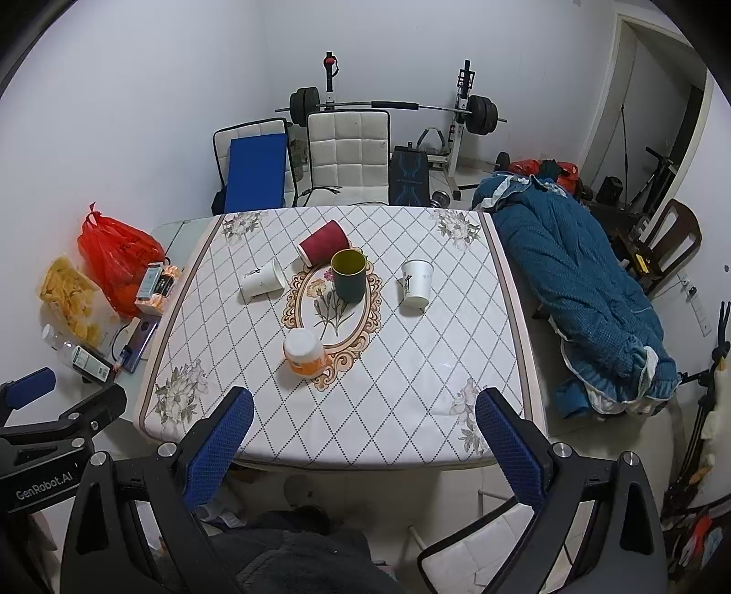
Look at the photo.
the worktop located at <457, 365> distance to camera (mm) = 551
the ribbed red paper cup located at <322, 247> depth estimate (mm) = 656
farthest of the barbell rack located at <393, 105> and the blue quilt located at <580, 292> = barbell rack
